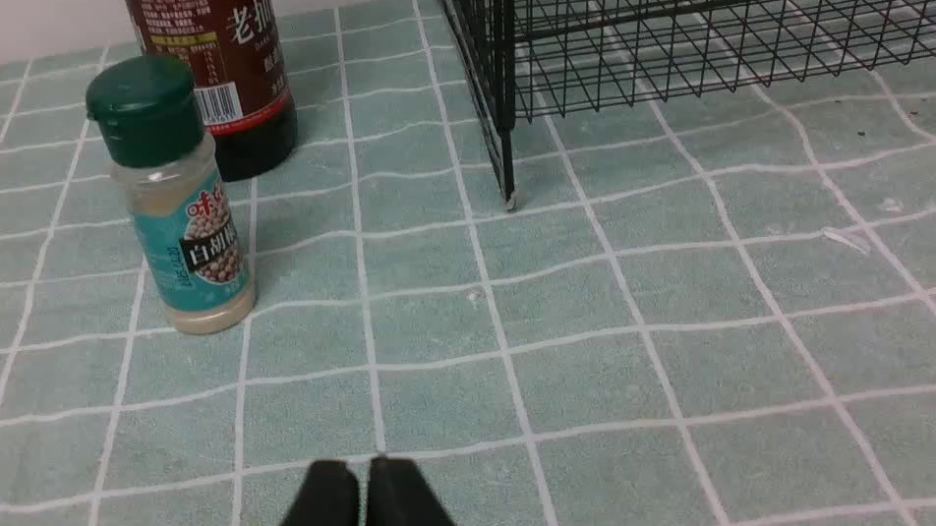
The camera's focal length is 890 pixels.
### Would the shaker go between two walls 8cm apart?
Yes

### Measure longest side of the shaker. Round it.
I make the shaker about 11cm.

